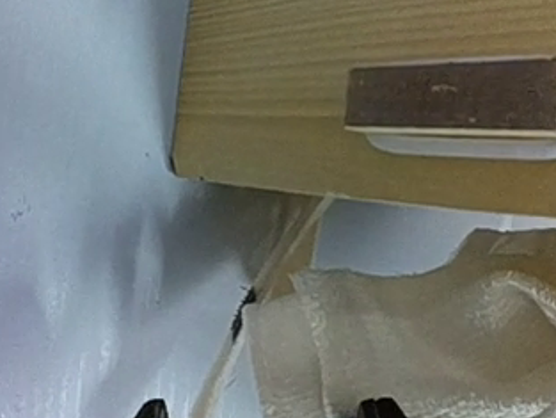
| depth separation the surface at (473, 104) to the surface at (384, 0) | 0.8 inches. |
| the surface at (292, 2) camera distance | 4.5 inches. |
| the surface at (157, 374) → the surface at (132, 157) length | 2.1 inches. |
